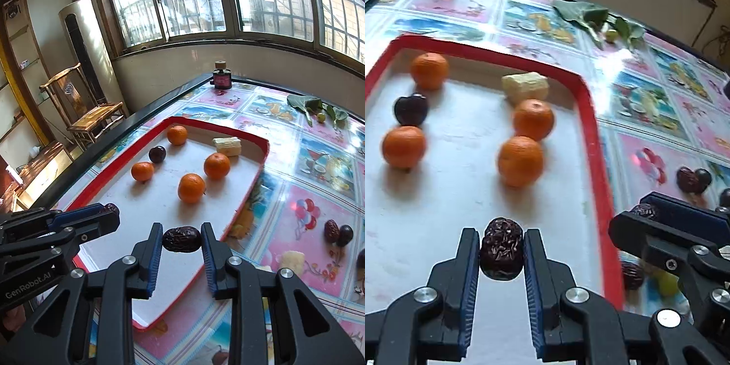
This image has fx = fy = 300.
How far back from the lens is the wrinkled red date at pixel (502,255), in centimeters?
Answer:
About 11.2 cm.
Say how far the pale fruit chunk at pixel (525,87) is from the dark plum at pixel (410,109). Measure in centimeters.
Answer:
About 10.6 cm.
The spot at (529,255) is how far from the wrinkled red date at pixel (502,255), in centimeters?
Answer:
About 1.3 cm.
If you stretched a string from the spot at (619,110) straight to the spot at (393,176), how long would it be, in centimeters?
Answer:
About 26.5 cm.
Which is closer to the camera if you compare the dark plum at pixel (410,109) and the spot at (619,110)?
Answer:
The dark plum at pixel (410,109).
